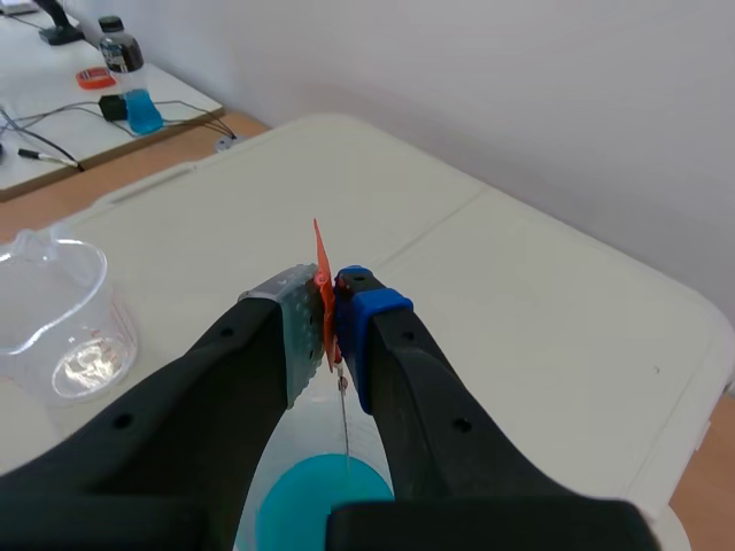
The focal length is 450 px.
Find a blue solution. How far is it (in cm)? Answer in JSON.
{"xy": [144, 117], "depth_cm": 95.2}
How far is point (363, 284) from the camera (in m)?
0.115
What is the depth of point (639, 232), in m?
0.563
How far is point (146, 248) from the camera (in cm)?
42.8
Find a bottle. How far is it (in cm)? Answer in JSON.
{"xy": [118, 46], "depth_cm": 83.4}
